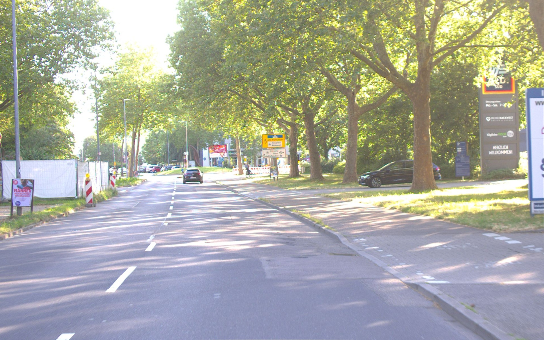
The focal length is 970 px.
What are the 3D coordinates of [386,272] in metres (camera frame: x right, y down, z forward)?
(1.82, 1.64, 15.13)

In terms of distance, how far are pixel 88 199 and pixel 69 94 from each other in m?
15.5

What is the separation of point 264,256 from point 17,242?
26.6ft

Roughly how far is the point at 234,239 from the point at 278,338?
41.3 ft

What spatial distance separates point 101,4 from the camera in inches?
2234

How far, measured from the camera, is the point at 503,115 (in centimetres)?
5789

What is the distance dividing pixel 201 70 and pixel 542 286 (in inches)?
2341

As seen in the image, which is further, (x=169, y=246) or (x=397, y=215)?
(x=397, y=215)

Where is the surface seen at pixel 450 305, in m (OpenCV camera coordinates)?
(1.98, 1.51, 10.63)

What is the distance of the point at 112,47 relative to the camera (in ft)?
189

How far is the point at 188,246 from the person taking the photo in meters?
19.7

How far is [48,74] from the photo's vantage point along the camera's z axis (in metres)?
54.6

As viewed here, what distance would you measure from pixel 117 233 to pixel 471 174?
120 ft

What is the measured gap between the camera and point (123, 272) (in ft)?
47.6

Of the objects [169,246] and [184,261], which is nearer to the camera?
[184,261]

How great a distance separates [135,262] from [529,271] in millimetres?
6456

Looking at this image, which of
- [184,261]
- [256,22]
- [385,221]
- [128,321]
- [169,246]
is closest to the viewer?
[128,321]

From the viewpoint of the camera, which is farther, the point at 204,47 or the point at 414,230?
the point at 204,47

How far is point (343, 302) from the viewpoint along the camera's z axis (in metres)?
11.3

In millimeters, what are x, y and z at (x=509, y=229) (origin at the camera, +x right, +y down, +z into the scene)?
(5060, 1315, 20537)

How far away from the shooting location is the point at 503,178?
57094mm

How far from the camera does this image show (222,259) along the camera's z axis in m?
16.9

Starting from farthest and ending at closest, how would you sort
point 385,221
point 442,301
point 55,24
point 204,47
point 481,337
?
point 204,47
point 55,24
point 385,221
point 442,301
point 481,337
